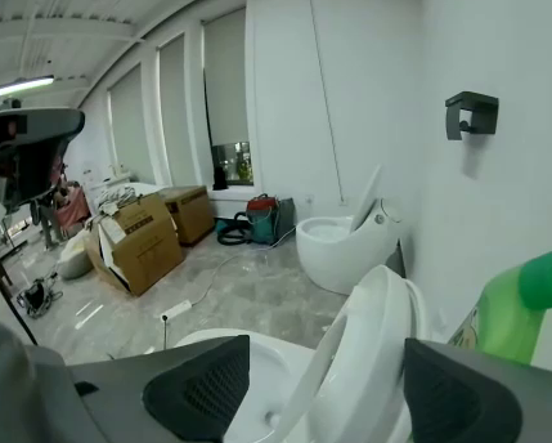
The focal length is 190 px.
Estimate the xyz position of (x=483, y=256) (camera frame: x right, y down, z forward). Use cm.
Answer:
(53.1, 8.2, 31.7)

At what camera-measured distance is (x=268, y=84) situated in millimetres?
1674

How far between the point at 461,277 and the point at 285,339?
89.2cm

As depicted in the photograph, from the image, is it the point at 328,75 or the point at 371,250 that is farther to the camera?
the point at 328,75

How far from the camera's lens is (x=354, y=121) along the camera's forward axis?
1435 mm

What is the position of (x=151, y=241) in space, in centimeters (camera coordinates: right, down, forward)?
(-101.6, 14.1, 150.4)

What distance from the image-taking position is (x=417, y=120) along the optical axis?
1.164m

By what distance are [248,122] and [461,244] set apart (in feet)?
6.549

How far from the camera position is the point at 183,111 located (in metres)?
2.311

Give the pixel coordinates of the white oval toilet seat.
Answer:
[351,406]

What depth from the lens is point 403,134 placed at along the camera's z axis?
1261mm

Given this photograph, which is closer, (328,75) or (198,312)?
(198,312)

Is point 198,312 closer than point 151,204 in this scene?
Yes

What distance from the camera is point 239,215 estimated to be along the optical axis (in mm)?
2186

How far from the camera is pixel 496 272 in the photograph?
0.834ft

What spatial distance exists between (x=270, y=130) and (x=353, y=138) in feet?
2.594

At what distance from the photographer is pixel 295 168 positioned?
1856 millimetres

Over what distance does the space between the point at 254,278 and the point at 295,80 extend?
1.719 metres
